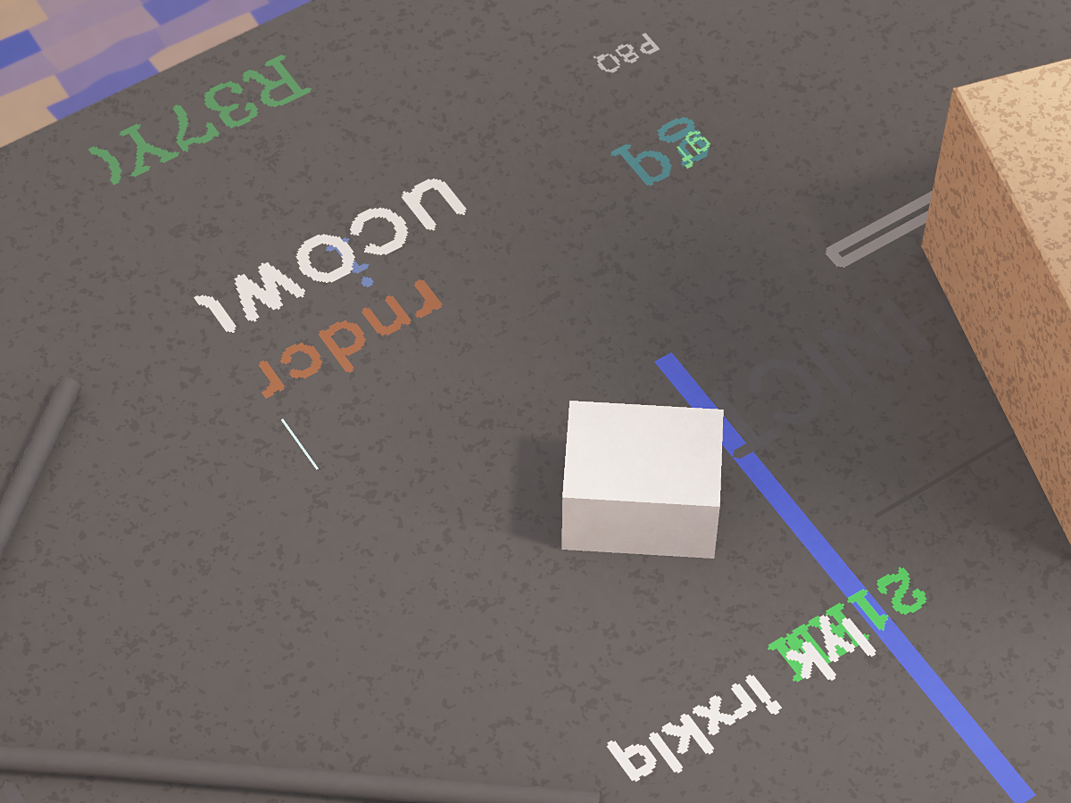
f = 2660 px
How long would a straight line from the block at column 642, row 479 to the point at column 952, row 136 be, in millimetres? Answer in a sentence.
=> From the block at column 642, row 479 to the point at column 952, row 136 it is 121 mm.
What's the depth to the block at column 642, row 479, in millimetres? Answer in a sentence.
=> From the viewpoint of this photo, the block at column 642, row 479 is 654 mm away.
Please tell me the depth of the point at column 334, row 775 as seen from the camera. (in millimetres) Answer in a sentence.
=> From where the picture was taken, the point at column 334, row 775 is about 631 mm away.
What is the Euclidean distance between the point at column 688, row 537 and the point at column 352, row 784, in millimetres? Answer in a sentence.
=> The 3D distance between the point at column 688, row 537 and the point at column 352, row 784 comes to 105 mm.
In the actual world, the point at column 334, row 775 is how far from the point at column 974, row 135, in millimetres? Answer in a sentence.
=> The 3D distance between the point at column 334, row 775 and the point at column 974, row 135 comes to 223 mm.
At what distance from the camera does the point at column 352, row 784 appear, in millimetres? Answer in a sentence.
=> The depth at the point at column 352, row 784 is 630 mm.
